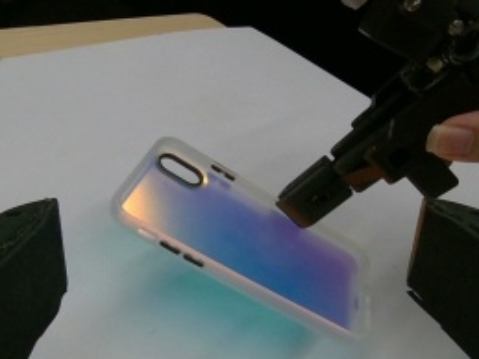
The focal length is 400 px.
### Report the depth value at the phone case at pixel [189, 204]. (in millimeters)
About 224 millimeters

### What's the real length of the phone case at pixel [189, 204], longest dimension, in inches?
About 6 inches

